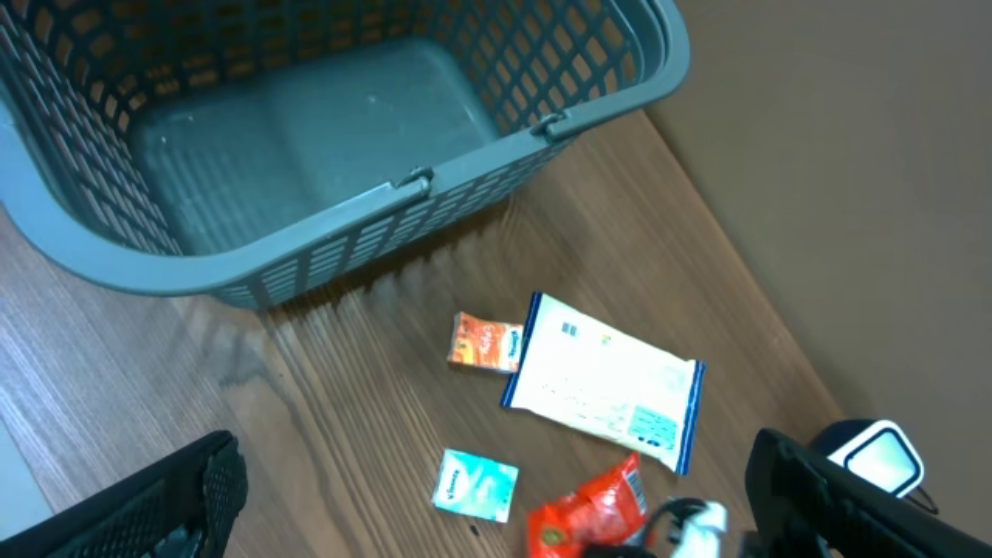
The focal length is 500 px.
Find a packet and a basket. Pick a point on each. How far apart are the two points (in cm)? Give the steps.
Packet: pixel (600, 382), depth ~ 56.7 cm
Basket: pixel (250, 138), depth ~ 51.0 cm
Difference in the image plane ~ 45.0 cm
Depth difference = 56.7 - 51.0 = 5.7 cm
Total distance = sqrt(difference in the image plane**2 + depth difference**2) = sqrt(45.0**2 + 5.7**2) = 45.4 cm
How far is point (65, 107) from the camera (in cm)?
30.8
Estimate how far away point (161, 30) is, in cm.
41.9
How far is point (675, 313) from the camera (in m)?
0.660
